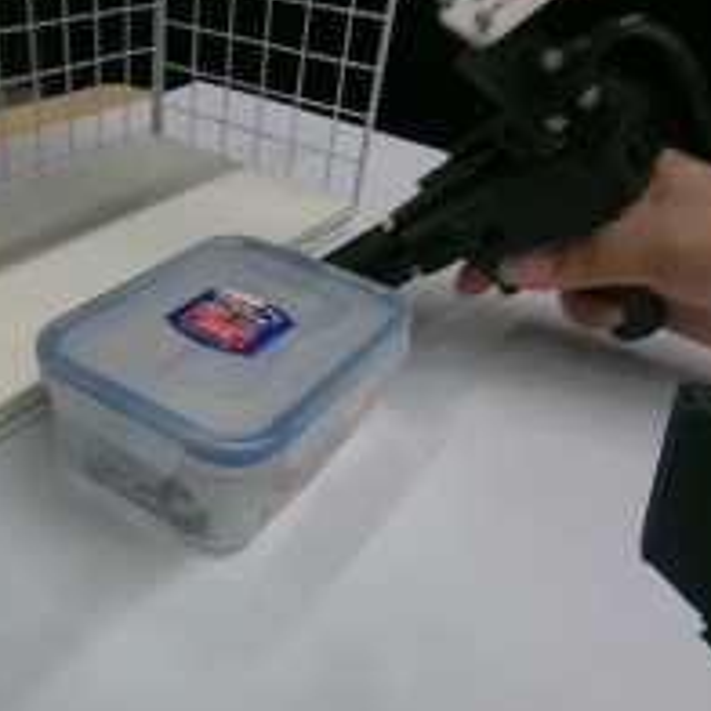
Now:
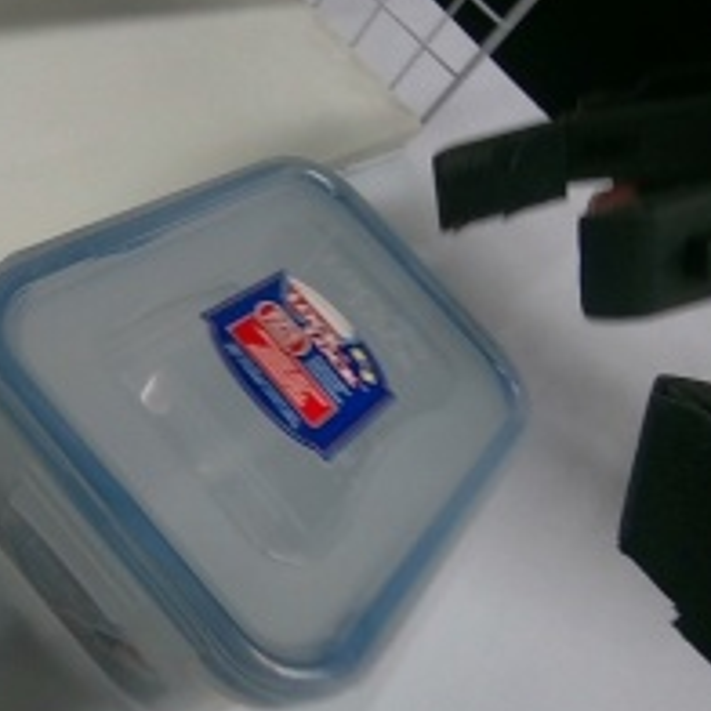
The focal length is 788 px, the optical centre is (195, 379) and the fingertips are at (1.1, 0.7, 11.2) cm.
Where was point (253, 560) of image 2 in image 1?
[210, 404]
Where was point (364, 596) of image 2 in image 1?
[286, 407]
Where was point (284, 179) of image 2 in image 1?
[210, 249]
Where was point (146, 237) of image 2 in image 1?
[130, 295]
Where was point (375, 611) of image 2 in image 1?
[294, 411]
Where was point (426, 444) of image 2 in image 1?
[325, 341]
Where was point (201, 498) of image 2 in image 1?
[174, 387]
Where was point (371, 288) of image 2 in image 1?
[277, 280]
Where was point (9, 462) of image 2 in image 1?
[76, 409]
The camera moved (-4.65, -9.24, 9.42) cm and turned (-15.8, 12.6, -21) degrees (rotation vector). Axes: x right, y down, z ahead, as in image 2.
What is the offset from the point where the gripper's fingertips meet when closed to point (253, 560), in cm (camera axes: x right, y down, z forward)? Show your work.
Match in image 1: (210, 404)
Lens distortion: small
Without the rotation = (210, 404) rotated by (15.8, -12.6, 21) degrees = (66, 156)
Shift in y = 156 - 560 = -404 px
Pixels from centre = 156 - 379 = -223 px
Depth = (focal length × move down - pixels from centre × move ahead) / shift = (788 × (-9.24) - (-223) × 9.42) / (-404) = (-7281.12 - (-2100.66)) / (-404) = -5180.46 / (-404) = 12.8 cm
Right of the camera = (x - centre x) × depth / focal length = (253 - 195) × 12.8 / 788 = 0.9 cm
Down from the camera = (y - centre y) × depth / focal length = (560 - 379) × 12.8 / 788 = 2.9 cm
From the fingertips = (right, down, depth) - fingertips = (0.9, 2.9, 12.8) - (1.1, 0.7, 11.2) = (-0.2, 2.2, 1.6) cm
Would closing now pinch that exact spot? no
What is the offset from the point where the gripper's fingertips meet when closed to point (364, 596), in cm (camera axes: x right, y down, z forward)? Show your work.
Match in image 1: (286, 407)
Lens distortion: small
Without the rotation = (286, 407) rotated by (15.8, -12.6, 21) degrees = (139, 190)
Shift in y = 190 - 596 = -406 px
Pixels from centre = 190 - 379 = -189 px
Depth = (focal length × move down - pixels from centre × move ahead) / shift = (788 × (-9.24) - (-189) × 9.42) / (-406) = (-7281.12 - (-1780.38)) / (-406) = -5500.74 / (-406) = 13.5 cm
Right of the camera = (x - centre x) × depth / focal length = (364 - 195) × 13.5 / 788 = 2.9 cm
Down from the camera = (y - centre y) × depth / focal length = (596 - 379) × 13.5 / 788 = 3.7 cm
From the fingertips = (right, down, depth) - fingertips = (2.9, 3.7, 13.5) - (1.1, 0.7, 11.2) = (1.8, 3.0, 2.3) cm
Would closing now pinch that exact spot? no
